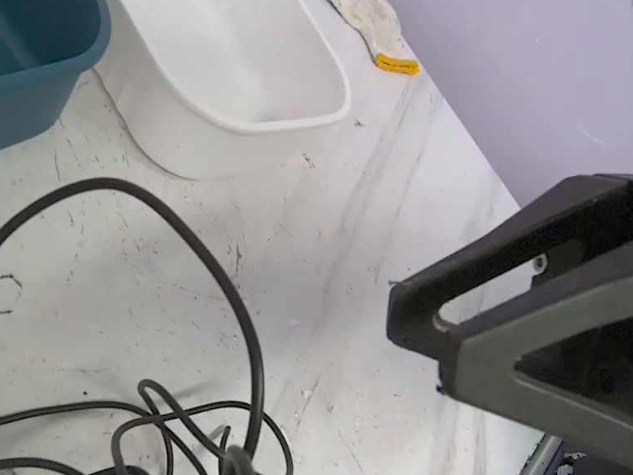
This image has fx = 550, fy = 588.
<question>Let me know the depth of pixel (21, 17).</question>
<answer>Roughly 327 millimetres from the viewpoint.</answer>
<question>What's the z-distance of pixel (305, 230) from the camera?</question>
<answer>The camera is 415 millimetres from pixel (305, 230).</answer>
<question>distance from pixel (546, 296) to pixel (577, 121)?</question>
<answer>Best guess: 621 millimetres.</answer>
<question>Estimate the distance that separates pixel (58, 263) and pixel (544, 54).</question>
<answer>~601 millimetres</answer>
<question>the depth at pixel (546, 296)?</question>
<answer>It's 131 millimetres away.</answer>
<question>How far away from the viewer does pixel (577, 121) sit?</question>
<answer>687 millimetres from the camera.</answer>
<question>What's the z-distance of pixel (58, 263) from the camera?</question>
<answer>Close to 279 millimetres.</answer>
